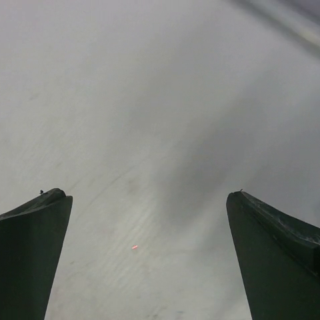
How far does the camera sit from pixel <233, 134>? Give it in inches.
approx. 9.7 inches
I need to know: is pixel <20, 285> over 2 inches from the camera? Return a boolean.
true
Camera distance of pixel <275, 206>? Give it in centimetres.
approx. 23.6 centimetres
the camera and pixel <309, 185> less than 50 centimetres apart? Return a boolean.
true
